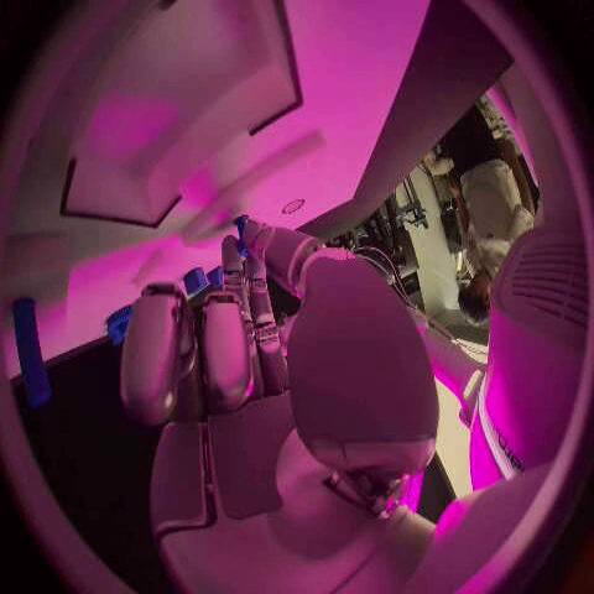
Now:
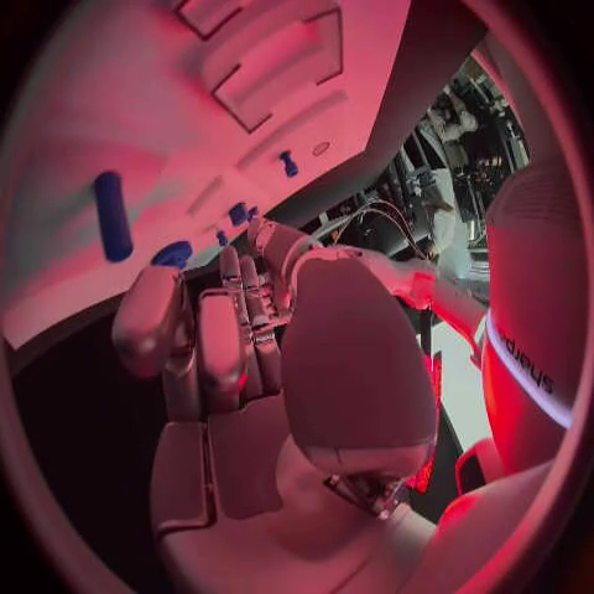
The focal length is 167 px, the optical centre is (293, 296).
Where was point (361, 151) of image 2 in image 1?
[349, 199]
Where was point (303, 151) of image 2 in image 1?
[270, 211]
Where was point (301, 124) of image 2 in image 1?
[255, 183]
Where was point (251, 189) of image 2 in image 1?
[206, 255]
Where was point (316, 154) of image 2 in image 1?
[287, 212]
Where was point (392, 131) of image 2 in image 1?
[386, 177]
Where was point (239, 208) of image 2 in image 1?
[192, 275]
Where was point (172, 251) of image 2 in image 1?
[125, 315]
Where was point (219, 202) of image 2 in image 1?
[167, 271]
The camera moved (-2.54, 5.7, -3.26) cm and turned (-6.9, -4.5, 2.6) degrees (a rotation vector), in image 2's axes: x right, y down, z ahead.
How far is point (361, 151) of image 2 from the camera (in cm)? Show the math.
Same point in image 1: (349, 199)
Lens distortion: too large to triangulate
Depth by eye ≈ 23.8 cm
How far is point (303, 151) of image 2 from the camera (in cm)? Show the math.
Same point in image 1: (270, 211)
Lens distortion: too large to triangulate
Depth by eye ≈ 16.2 cm
